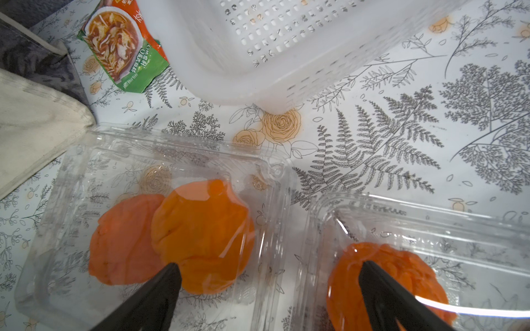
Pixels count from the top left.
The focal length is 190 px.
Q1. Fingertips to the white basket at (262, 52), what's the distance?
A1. 19.4 centimetres, roughly.

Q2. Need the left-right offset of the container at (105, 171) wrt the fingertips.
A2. 18.6 centimetres left, approximately.

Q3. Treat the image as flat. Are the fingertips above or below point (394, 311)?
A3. The fingertips appear above point (394, 311) in the image.

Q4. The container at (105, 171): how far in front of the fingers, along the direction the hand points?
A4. Close to 12.5 centimetres.

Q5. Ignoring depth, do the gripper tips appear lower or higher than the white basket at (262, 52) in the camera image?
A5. In the camera image, the gripper tips appear lower than the white basket at (262, 52).

